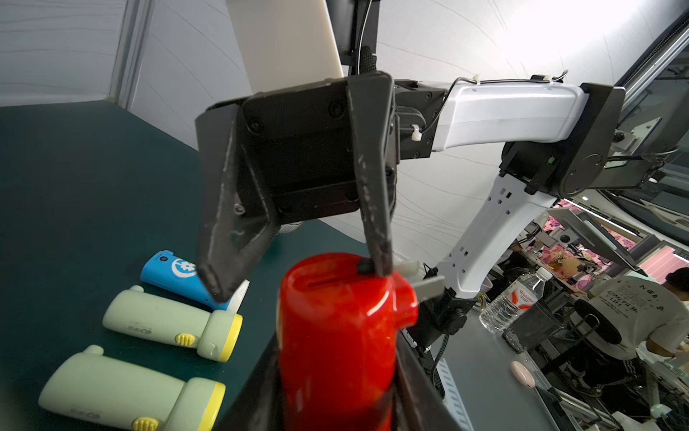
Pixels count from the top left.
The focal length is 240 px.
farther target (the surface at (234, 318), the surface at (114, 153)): The surface at (114, 153).
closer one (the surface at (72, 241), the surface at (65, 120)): The surface at (72, 241).
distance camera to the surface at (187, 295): 308 mm.
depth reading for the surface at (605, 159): 293 mm.
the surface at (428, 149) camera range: 264 mm.
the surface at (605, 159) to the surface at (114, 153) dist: 836 mm.
